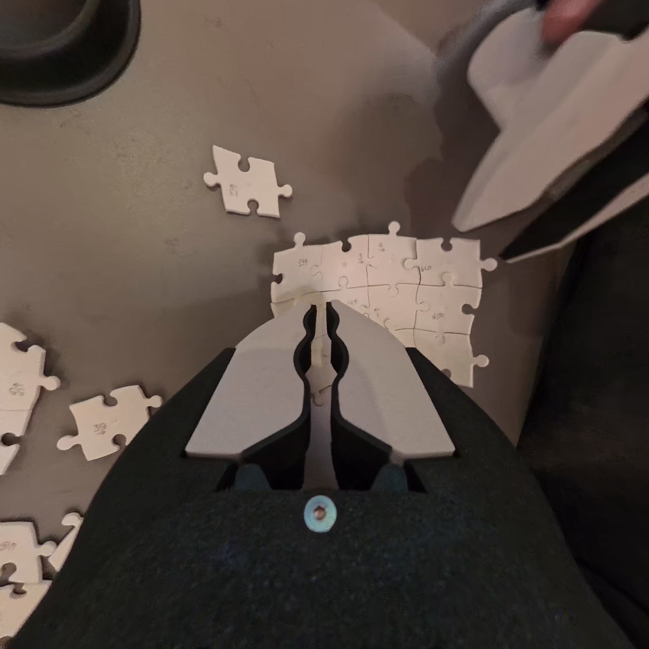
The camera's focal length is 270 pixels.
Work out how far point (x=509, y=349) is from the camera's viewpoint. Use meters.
0.206 m
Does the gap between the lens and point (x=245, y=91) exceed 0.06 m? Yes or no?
yes
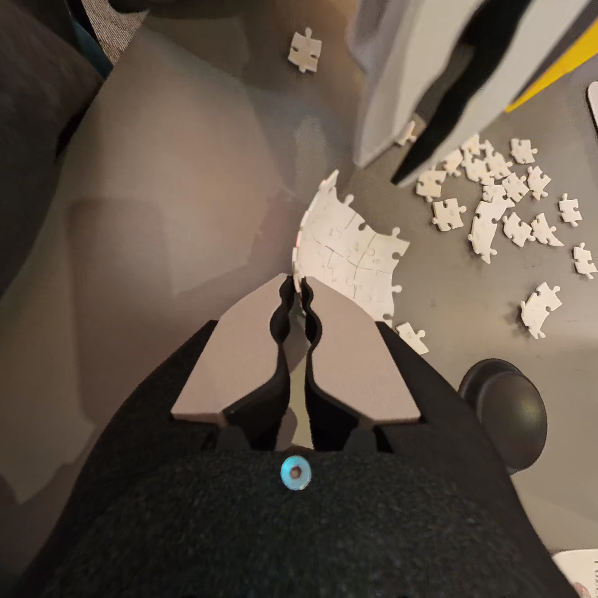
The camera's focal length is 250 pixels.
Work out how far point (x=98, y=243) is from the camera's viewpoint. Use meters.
0.147 m
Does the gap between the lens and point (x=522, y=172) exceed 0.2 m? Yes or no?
yes
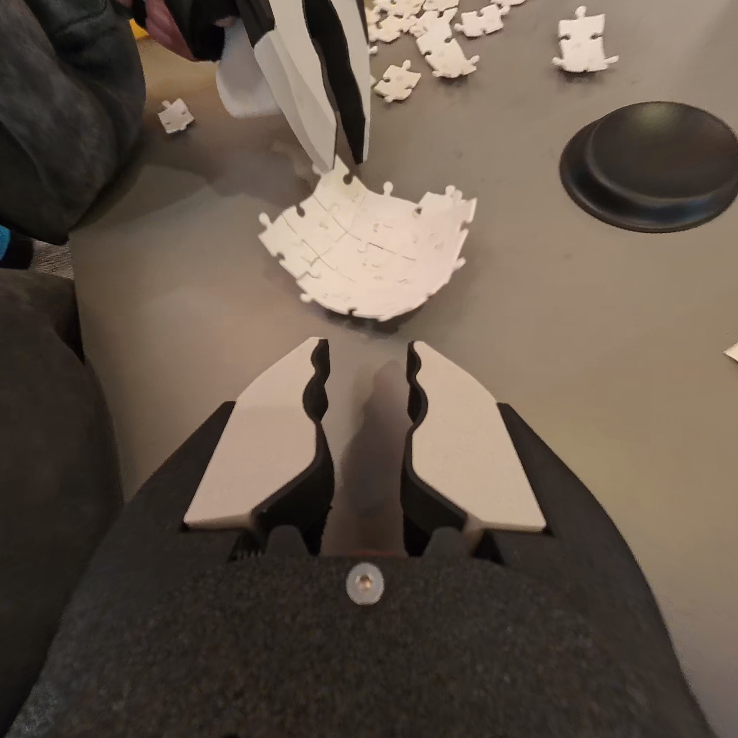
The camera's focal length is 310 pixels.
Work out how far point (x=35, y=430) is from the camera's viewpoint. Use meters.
0.138 m
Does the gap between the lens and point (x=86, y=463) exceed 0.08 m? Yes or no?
yes
